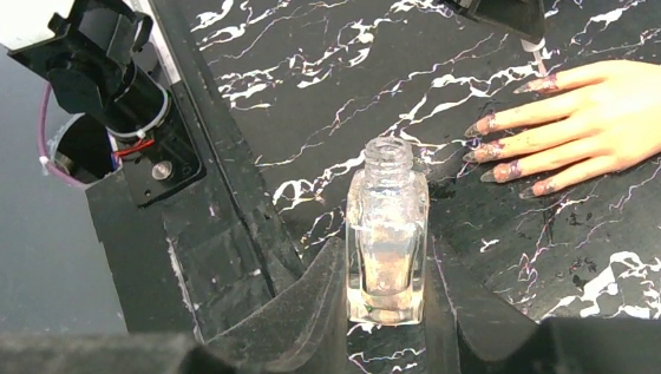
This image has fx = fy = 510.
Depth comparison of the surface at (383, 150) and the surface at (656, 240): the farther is the surface at (656, 240).
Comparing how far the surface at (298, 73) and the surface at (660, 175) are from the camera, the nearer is the surface at (660, 175).
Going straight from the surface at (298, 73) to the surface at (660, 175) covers 33.6 centimetres.
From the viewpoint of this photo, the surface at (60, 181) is 53.9 centimetres away.
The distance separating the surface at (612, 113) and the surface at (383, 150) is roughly 30.1 centimetres.
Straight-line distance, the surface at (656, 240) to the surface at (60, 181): 53.7 centimetres.
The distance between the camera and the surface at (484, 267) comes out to 37.2 centimetres.
